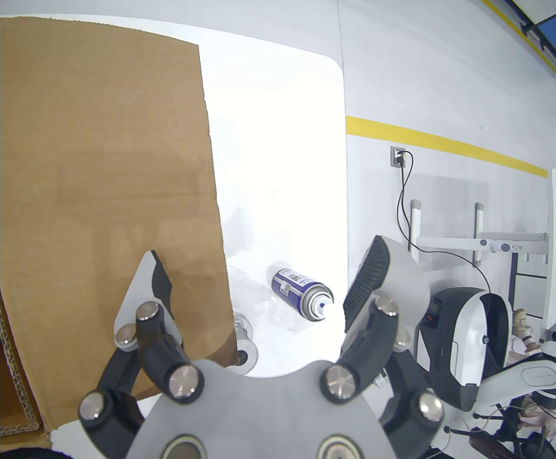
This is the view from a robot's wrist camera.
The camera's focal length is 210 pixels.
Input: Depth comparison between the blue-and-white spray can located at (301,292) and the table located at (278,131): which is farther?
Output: The table.
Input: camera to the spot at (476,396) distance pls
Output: 107.4 cm.
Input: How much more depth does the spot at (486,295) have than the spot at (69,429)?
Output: 85.6 cm.
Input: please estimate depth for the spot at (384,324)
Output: 7.3 cm.
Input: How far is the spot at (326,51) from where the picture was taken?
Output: 103.9 cm.
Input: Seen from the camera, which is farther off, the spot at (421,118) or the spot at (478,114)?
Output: The spot at (478,114).
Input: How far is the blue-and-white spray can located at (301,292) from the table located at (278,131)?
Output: 22.6 cm.
